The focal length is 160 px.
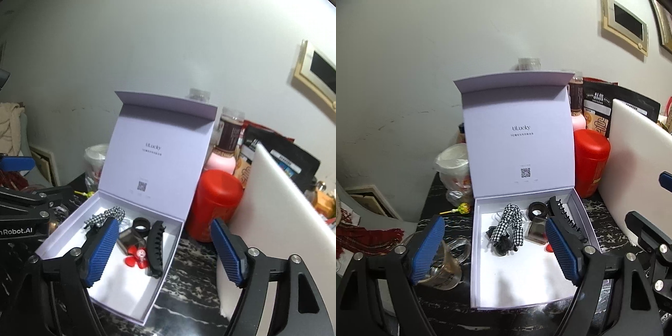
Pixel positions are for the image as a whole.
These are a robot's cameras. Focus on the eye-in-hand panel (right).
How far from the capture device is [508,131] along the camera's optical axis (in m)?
0.309

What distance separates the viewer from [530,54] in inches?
13.96

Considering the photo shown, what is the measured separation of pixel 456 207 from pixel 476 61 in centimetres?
39.6

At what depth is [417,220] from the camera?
2.657 feet

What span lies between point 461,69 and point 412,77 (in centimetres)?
15.6

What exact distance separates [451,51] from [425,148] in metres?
0.346

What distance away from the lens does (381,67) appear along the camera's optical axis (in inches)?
12.35

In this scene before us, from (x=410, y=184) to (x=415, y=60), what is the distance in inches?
20.44

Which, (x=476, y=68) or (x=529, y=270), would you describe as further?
(x=476, y=68)

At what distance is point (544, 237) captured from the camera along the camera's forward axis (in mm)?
282

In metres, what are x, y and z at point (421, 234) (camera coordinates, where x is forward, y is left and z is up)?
(0.081, 0.050, -0.040)

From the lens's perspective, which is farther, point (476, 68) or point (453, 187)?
point (476, 68)

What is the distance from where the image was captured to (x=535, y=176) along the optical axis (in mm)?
326

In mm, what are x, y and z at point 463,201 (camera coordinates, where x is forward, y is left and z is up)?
(370, 97, -82)

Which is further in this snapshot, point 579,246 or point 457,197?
point 457,197

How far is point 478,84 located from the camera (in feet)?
0.883

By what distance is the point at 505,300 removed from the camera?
0.687 ft
